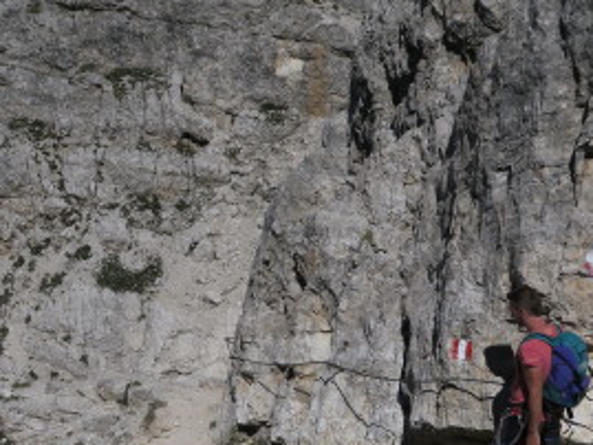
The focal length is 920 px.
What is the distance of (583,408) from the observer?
11999 millimetres

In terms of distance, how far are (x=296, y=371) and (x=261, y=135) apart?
1470cm

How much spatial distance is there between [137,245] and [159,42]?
8.62 metres

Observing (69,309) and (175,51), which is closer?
(69,309)

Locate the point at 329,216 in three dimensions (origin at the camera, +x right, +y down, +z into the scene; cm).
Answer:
(64, -9, 1880)

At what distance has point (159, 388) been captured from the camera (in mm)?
22182

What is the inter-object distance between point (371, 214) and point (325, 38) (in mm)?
15502

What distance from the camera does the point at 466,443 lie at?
44.3ft

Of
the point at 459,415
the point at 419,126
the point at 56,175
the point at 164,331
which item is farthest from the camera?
the point at 56,175

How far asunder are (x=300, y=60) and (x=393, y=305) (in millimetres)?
17514

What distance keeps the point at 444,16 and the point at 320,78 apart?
13.9 meters

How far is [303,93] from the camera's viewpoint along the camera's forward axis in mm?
32233

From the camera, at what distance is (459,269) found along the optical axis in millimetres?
14235

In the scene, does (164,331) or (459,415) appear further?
(164,331)

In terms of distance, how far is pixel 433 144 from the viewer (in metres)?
17.6

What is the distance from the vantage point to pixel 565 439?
1190cm

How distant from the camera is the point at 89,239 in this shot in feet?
92.3

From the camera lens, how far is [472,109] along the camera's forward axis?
15.8 meters

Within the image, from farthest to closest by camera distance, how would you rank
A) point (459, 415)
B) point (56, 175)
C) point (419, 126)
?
point (56, 175), point (419, 126), point (459, 415)

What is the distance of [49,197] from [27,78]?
496cm

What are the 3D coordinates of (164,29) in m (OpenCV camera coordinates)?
(-4.69, -6.73, 32.99)

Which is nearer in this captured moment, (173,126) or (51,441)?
(51,441)

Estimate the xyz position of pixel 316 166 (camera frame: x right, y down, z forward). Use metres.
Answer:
(0.41, -1.21, 20.73)
